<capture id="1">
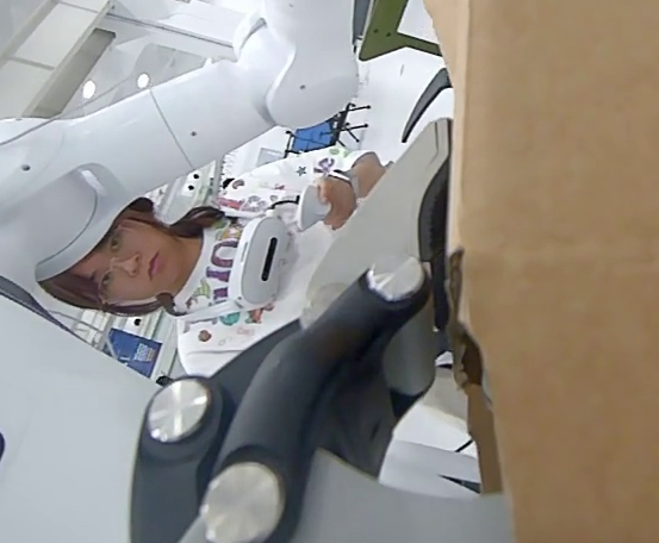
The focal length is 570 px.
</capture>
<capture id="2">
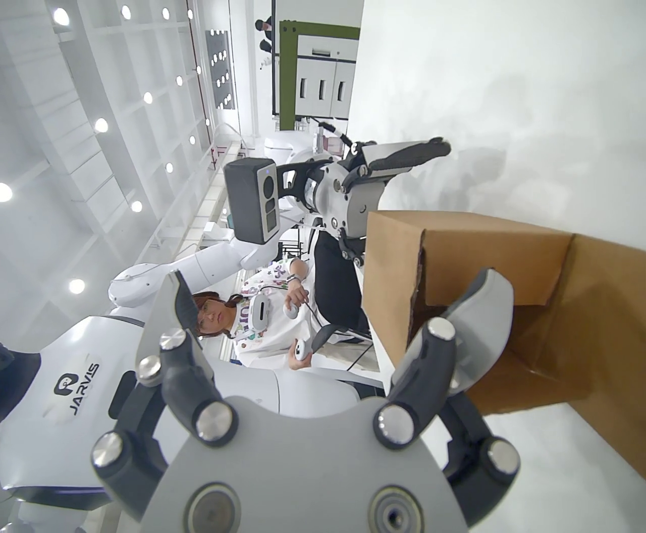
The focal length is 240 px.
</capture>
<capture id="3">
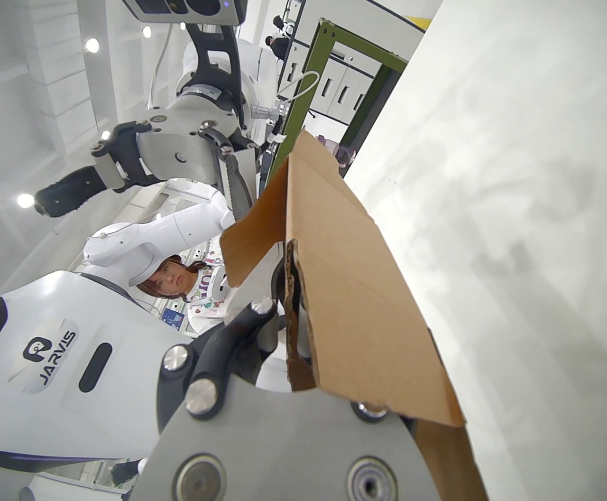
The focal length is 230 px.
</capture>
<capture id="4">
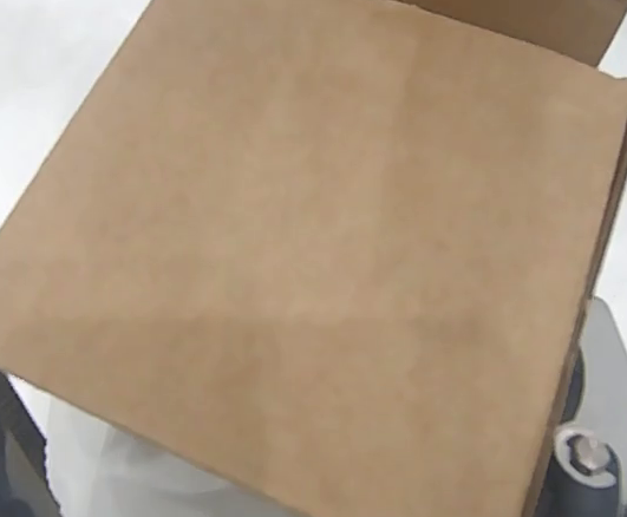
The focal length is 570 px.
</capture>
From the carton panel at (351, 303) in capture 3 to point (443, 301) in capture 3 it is 8.9 inches.
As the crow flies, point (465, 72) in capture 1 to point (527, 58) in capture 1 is 0.3 inches.
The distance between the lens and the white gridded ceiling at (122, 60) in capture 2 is 164.0 inches.
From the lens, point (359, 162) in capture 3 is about 21.9 inches away.
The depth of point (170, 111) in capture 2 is 217.4 inches.
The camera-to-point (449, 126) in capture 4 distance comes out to 3.6 inches.
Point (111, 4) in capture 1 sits 216.1 inches from the camera.
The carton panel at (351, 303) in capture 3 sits 3.3 inches from the camera.
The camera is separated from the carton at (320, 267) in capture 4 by 3.2 inches.
